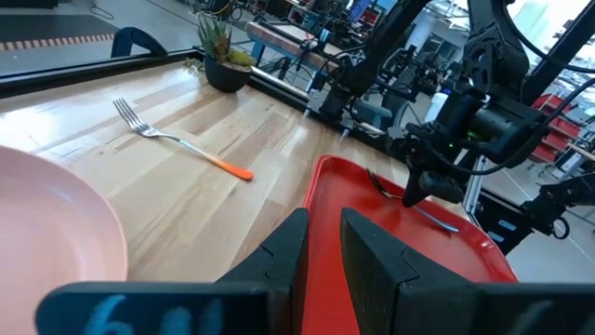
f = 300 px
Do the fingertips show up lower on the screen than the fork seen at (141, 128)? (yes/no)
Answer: Yes
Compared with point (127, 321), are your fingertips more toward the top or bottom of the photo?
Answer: Top
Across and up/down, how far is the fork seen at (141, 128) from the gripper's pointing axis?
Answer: Left by 22.6 centimeters and down by 3.1 centimeters
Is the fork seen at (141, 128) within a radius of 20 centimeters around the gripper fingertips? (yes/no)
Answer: No
